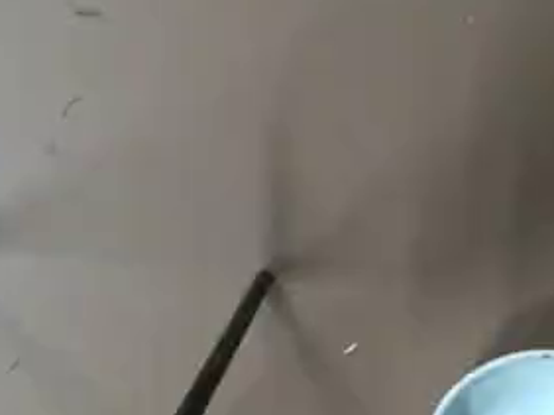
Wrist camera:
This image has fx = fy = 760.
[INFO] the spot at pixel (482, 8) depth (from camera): 8.9 inches.
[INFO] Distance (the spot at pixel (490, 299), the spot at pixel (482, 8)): 3.5 inches.
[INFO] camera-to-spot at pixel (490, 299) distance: 9.7 inches.
